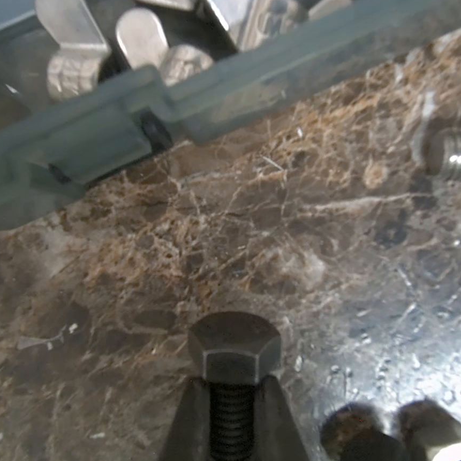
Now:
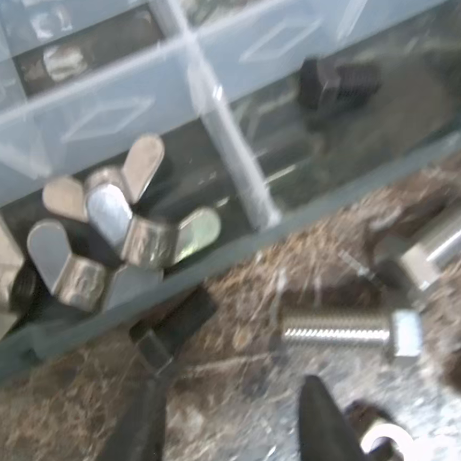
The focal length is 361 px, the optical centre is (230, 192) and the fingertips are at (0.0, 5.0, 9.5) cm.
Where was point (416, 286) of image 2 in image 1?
out of view
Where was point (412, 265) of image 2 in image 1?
out of view
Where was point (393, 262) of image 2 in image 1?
out of view
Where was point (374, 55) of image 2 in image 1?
out of view
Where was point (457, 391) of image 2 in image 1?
out of view
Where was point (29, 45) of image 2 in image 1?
out of view
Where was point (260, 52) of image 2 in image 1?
out of view
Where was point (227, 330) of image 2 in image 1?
[356, 162]
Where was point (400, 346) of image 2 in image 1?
out of view
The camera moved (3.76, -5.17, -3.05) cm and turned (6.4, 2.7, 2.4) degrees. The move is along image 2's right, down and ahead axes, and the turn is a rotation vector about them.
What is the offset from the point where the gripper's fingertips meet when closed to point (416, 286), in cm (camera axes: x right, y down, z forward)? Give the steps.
Match in image 1: out of view, so can't triangulate
Depth by eye: about 13.5 cm
Right of the camera: about 7.0 cm
Down from the camera: about 3.3 cm
From the fingertips = (right, down, depth) - fingertips = (7.0, 3.3, 13.5) - (0.0, 5.0, 9.5) = (7.0, -1.7, 4.0) cm
If I closed now, would that point be between the fingertips? no
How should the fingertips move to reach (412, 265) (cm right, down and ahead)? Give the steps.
Match in image 1: out of view, so can't triangulate
Depth by eye: about 13.5 cm
Right of the camera = (x - centre x) * depth / focal length = (412 - 230) * 13.5 / 361 = 6.8 cm
Down from the camera = (y - centre y) * depth / focal length = (265 - 192) * 13.5 / 361 = 2.7 cm
From the fingertips = (right, down, depth) - fingertips = (6.8, 2.7, 13.5) - (0.0, 5.0, 9.5) = (6.8, -2.3, 4.0) cm
If I closed now, would that point be between the fingertips? no
